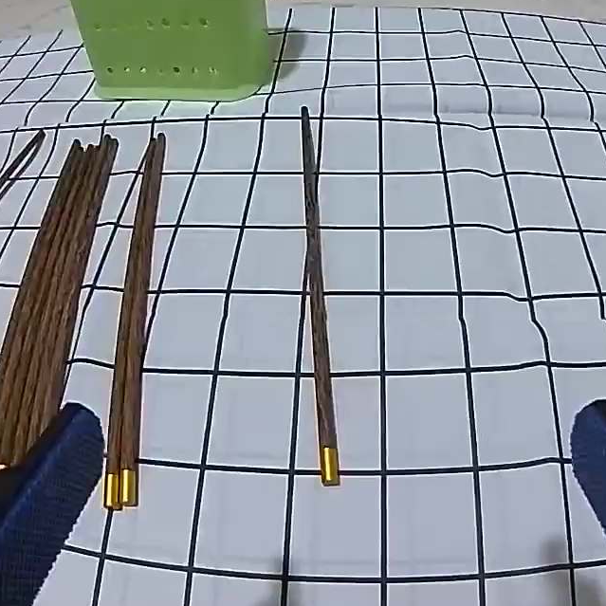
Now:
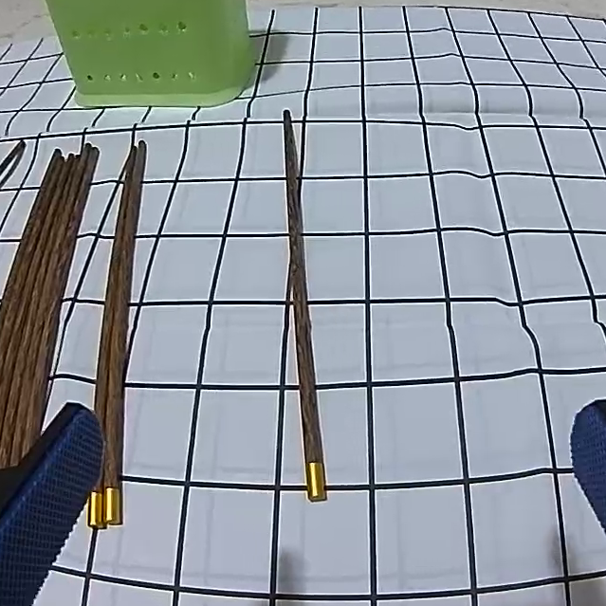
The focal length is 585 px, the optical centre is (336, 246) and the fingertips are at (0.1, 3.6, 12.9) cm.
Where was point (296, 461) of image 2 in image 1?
[310, 446]
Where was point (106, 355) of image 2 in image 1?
[124, 341]
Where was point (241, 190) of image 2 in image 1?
[259, 183]
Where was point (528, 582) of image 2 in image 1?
[534, 568]
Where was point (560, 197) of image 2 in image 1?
[569, 198]
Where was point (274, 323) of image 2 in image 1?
[290, 313]
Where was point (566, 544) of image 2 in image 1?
[571, 534]
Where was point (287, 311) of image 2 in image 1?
[304, 301]
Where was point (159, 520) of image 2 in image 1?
[174, 502]
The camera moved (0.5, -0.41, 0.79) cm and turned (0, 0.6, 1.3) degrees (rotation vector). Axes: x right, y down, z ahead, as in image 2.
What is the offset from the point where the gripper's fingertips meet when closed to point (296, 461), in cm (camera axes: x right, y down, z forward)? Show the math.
In image 1: (310, 446)
Lens distortion: too large to triangulate
Depth by eye ~ 24.0 cm
Right of the camera ~ -1.7 cm
Down from the camera ~ 9.2 cm
From the fingertips = (right, down, depth) - fingertips = (-1.7, 9.2, 24.0) - (0.1, 3.6, 12.9) = (-1.8, 5.6, 11.1) cm
Between the fingers? no
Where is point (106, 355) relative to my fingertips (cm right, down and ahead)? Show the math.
In image 1: (124, 341)
Lens distortion: too large to triangulate
Depth by eye ~ 27.2 cm
Right of the camera ~ -11.5 cm
Down from the camera ~ 5.4 cm
From the fingertips = (right, down, depth) - fingertips = (-11.5, 5.4, 27.2) - (0.1, 3.6, 12.9) = (-11.6, 1.8, 14.3) cm
Between the fingers? no
